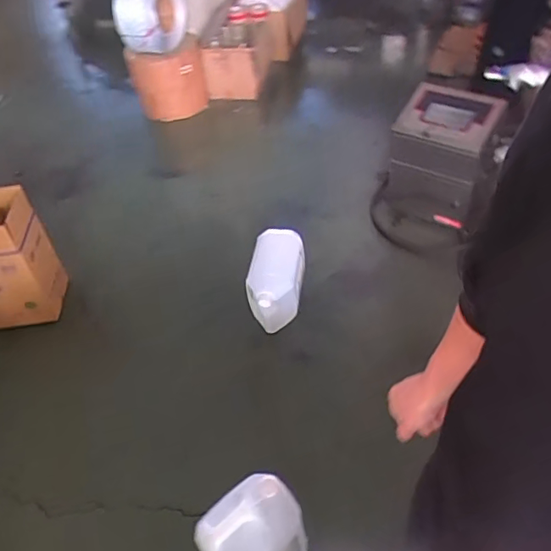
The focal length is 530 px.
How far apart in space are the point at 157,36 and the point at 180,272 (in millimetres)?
1126

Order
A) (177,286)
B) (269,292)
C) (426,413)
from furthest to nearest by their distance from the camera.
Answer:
(177,286)
(269,292)
(426,413)

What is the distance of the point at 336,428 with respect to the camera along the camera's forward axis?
180.0cm

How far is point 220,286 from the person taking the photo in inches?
90.03

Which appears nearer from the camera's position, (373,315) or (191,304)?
(373,315)

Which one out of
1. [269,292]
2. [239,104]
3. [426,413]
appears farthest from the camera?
[239,104]

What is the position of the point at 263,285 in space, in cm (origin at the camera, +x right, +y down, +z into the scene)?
(-4.1, 3.2, 175.0)

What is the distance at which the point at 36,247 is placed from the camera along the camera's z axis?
5.732 ft

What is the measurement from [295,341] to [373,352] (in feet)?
0.88

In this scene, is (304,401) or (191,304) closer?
(304,401)

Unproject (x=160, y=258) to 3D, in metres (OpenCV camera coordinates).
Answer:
(-0.488, -0.070, 2.247)

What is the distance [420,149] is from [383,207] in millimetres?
339

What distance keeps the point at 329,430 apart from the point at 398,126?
109.7 cm

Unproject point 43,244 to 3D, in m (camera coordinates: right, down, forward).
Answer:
(-0.784, -0.105, 1.788)

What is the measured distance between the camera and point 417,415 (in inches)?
28.49

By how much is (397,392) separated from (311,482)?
1159mm

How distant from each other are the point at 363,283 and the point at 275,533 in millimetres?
999

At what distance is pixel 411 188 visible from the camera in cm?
212.5

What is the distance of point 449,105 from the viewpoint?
1.88m

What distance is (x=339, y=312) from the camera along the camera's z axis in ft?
6.14

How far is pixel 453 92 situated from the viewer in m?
1.91

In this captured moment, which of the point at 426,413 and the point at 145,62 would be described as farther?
the point at 145,62

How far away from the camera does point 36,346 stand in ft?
7.46
